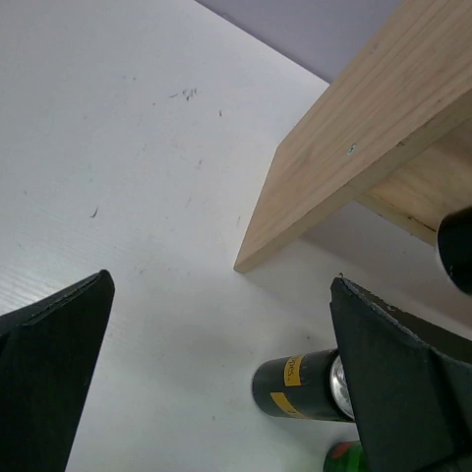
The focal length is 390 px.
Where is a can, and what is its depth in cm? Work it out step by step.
Position in the image: (303, 387)
Edge pixels: (294, 356), (305, 418)
Size in the image = √((305 − 294)² + (418 − 356)²) = 63 px
True size ≈ 5.1 cm
Depth = focal length × true size ÷ size in the image = 390 × 5.1 ÷ 63 = 31.6 cm
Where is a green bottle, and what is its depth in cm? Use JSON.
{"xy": [345, 457], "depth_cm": 38.0}
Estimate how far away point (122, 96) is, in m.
0.47
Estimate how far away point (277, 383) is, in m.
0.35
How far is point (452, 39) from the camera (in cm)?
22.2
